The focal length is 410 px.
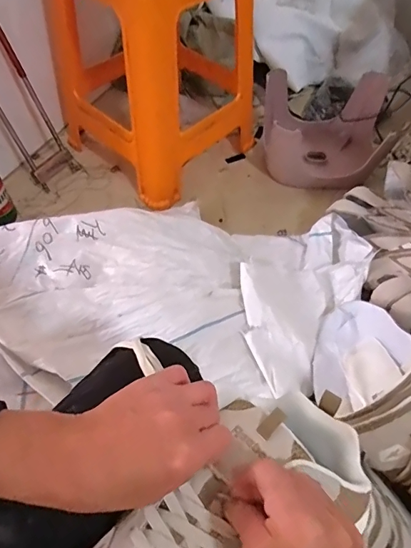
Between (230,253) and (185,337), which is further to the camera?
(230,253)

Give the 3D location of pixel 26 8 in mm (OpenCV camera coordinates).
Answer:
(-449, -665, 1031)

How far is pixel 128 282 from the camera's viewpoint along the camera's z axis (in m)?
0.729

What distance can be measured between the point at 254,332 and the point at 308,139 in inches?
24.00

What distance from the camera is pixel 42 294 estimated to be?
695 millimetres

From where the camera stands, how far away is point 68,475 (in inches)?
8.96

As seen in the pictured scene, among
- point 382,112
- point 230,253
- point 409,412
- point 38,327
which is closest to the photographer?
point 409,412

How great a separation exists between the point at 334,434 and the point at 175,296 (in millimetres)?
432

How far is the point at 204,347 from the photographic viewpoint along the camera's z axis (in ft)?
2.304

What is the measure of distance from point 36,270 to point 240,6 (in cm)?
64.6

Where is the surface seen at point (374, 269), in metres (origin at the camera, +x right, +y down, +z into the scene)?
(0.326, -0.009, 0.790)

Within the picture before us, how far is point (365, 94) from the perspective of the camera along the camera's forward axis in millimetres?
1021

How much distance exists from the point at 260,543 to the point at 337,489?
0.092 metres

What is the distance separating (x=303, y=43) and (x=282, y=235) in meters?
0.607

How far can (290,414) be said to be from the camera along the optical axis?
0.351 meters

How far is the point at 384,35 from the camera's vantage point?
1.165 meters

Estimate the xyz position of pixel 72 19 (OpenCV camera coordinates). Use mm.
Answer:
(-292, -558, 902)

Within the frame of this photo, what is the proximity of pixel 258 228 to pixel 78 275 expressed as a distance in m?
0.430

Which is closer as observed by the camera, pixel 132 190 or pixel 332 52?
pixel 132 190

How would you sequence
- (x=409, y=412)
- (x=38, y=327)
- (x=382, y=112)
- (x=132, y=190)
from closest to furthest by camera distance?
1. (x=409, y=412)
2. (x=38, y=327)
3. (x=132, y=190)
4. (x=382, y=112)

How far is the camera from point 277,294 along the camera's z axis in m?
0.764

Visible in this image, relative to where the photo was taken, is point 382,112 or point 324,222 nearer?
point 324,222

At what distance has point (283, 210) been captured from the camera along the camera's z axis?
99.7 centimetres
